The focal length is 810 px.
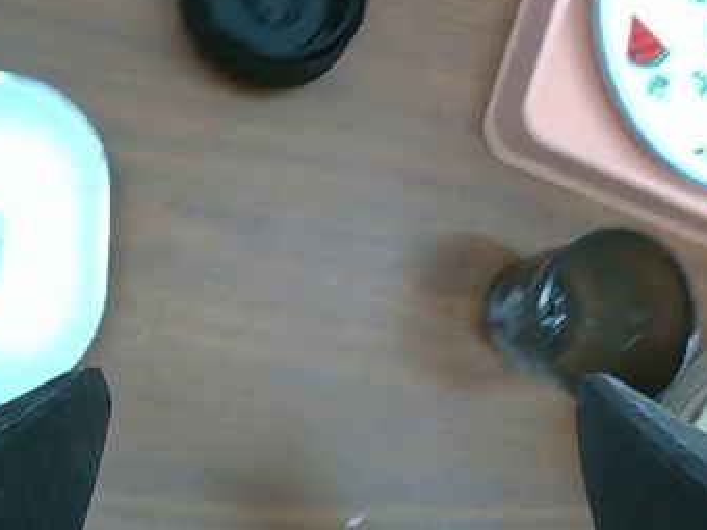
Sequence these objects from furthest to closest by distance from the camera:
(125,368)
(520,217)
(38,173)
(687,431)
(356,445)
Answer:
1. (520,217)
2. (356,445)
3. (125,368)
4. (38,173)
5. (687,431)

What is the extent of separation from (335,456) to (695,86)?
0.30 m

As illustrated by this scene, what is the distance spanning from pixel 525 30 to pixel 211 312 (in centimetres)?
23.8

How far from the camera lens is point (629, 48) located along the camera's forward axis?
462mm

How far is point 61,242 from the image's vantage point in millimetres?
378

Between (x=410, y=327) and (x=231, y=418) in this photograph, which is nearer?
(x=231, y=418)

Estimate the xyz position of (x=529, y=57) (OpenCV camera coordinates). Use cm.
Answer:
(9.8, -11.6, 44.6)

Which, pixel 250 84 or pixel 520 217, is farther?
pixel 520 217

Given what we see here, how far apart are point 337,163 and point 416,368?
122 mm

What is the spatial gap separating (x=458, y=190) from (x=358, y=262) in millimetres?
73

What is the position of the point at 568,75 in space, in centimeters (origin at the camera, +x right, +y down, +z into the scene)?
(12.5, -11.0, 46.4)

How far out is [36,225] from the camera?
382mm

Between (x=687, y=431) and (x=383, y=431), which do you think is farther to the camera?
(x=383, y=431)

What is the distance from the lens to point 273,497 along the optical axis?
1.401ft

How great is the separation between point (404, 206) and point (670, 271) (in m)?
0.14

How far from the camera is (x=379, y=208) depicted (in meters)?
0.45

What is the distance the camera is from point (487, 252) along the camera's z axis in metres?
0.47

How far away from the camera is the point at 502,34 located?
471 millimetres

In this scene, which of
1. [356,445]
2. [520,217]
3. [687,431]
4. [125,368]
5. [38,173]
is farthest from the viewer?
[520,217]

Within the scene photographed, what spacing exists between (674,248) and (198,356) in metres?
0.30

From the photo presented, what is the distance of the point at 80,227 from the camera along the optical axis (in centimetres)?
37.6

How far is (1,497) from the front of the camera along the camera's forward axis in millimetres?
108

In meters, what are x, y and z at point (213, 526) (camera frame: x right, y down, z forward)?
(-0.072, 0.134, 0.418)
